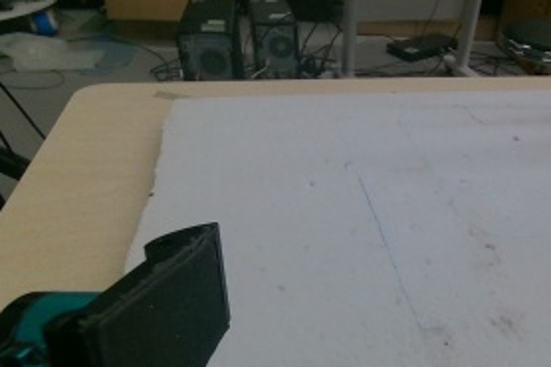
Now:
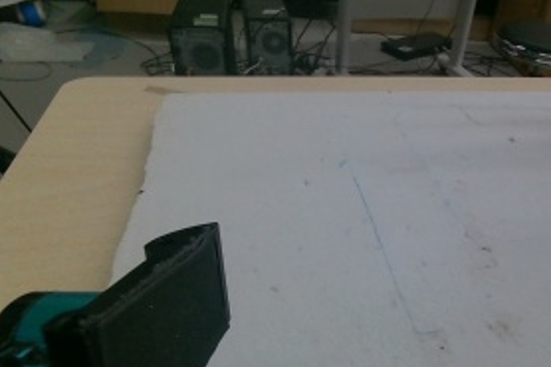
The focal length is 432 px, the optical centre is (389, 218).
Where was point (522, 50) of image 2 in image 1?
[527, 49]
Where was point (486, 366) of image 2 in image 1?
[490, 361]
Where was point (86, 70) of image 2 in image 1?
[97, 77]
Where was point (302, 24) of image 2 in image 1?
[308, 28]
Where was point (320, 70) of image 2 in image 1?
[326, 73]
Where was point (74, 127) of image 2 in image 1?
[86, 133]
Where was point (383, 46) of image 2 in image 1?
[389, 48]
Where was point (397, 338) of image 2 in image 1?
[402, 334]
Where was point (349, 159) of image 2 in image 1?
[354, 160]
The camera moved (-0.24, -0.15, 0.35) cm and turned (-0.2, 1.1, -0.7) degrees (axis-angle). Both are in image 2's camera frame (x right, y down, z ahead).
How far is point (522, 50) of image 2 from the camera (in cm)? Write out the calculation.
Match in image 1: (527, 49)
Lens distortion: small
Without the rotation = (527, 49) rotated by (0.2, -1.1, 0.7) degrees = (520, 50)
Disparity in x = 520 - 522 = -2 px, too small to triangulate
Estimated depth ≈ 122.7 cm
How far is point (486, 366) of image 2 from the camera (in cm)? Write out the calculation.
Match in image 1: (490, 361)
Lens distortion: small
Without the rotation = (490, 361) rotated by (0.2, -1.1, 0.7) degrees = (479, 360)
Disparity in x = 479 - 486 = -7 px, too small to triangulate
Estimated depth ≈ 19.4 cm
